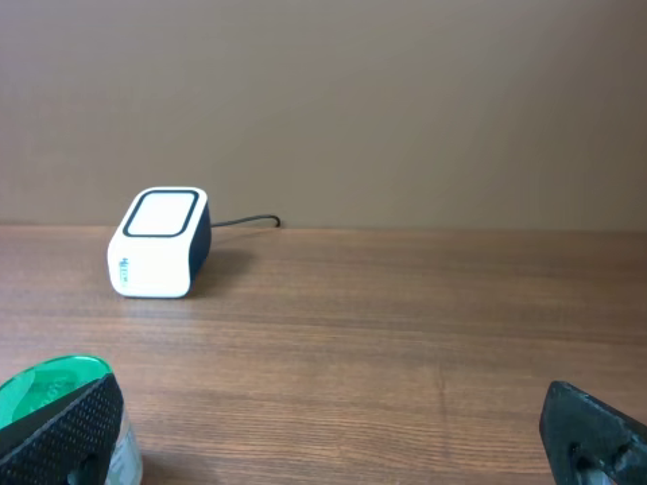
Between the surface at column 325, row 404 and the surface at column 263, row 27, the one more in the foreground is the surface at column 325, row 404.
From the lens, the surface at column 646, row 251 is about 55.4 cm away.
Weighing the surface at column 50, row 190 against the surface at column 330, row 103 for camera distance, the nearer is the surface at column 330, row 103.
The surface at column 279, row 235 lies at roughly 62.6 cm from the camera.
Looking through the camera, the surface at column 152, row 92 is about 57.8 cm away.
